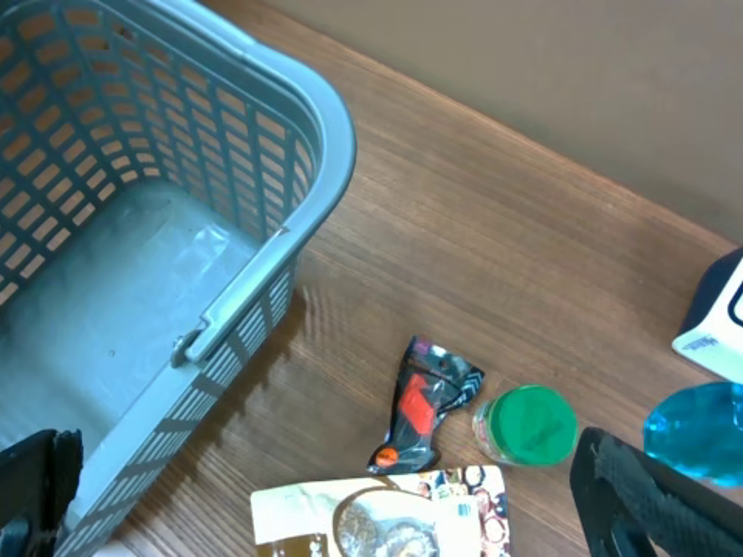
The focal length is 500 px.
Laterally, the blue mouthwash bottle at (729,432) lies away from the gripper tips by 17.6 cm to the right.
The range from the camera to the blue mouthwash bottle at (729,432) is 21.4 cm.
